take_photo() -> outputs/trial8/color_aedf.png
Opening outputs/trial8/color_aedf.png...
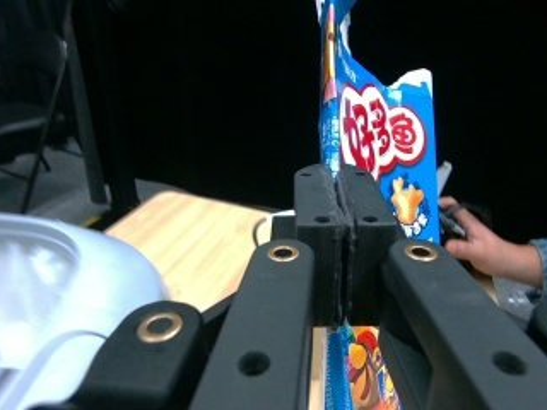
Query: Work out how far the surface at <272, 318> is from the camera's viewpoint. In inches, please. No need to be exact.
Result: 2 inches
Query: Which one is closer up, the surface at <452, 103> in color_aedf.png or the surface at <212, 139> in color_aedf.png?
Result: The surface at <452, 103> in color_aedf.png
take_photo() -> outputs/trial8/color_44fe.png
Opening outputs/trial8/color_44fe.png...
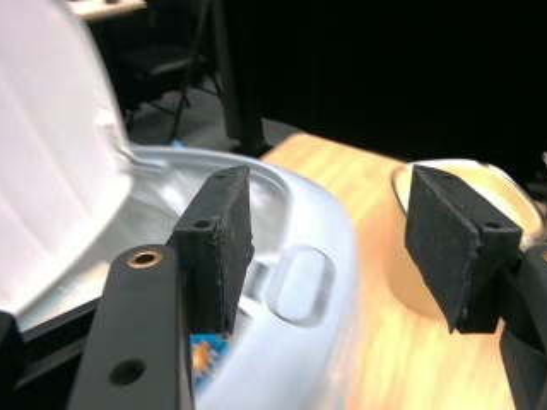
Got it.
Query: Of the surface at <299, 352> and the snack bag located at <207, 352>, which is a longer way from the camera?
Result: The snack bag located at <207, 352>
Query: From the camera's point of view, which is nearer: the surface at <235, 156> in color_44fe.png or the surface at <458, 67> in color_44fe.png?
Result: The surface at <235, 156> in color_44fe.png
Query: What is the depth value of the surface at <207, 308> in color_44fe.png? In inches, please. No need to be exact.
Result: 3 inches
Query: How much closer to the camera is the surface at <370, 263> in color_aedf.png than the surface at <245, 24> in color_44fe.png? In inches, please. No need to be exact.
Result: 56 inches
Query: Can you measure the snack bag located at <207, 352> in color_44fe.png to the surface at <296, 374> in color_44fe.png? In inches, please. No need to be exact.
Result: 7 inches
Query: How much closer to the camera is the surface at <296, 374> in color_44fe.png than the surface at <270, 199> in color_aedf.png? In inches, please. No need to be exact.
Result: 54 inches
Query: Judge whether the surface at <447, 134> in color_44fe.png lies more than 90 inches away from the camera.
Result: No
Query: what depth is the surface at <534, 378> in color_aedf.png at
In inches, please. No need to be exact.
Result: 2 inches
